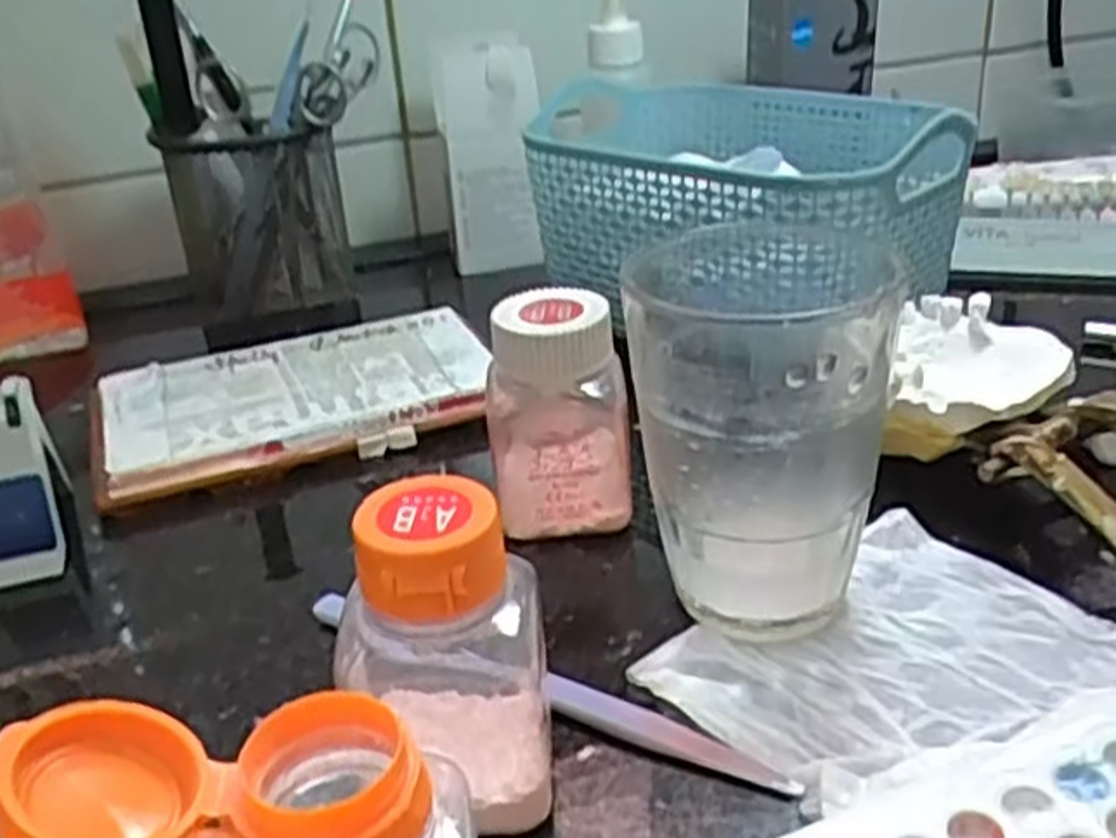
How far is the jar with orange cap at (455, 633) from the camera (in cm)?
23.2
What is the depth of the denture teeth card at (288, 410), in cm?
41.8
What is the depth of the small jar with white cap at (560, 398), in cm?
32.8
